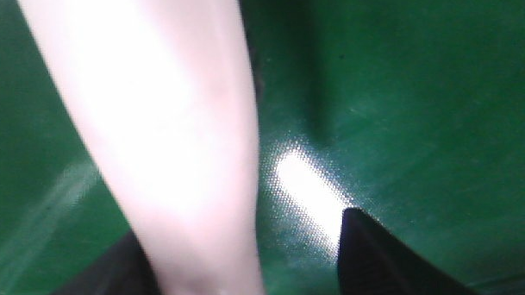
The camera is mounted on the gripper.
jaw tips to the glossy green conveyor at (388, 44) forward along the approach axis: 3.7 centimeters
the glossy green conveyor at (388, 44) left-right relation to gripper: right
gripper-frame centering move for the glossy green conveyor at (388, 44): 4.5 centimeters right and 4.9 centimeters up
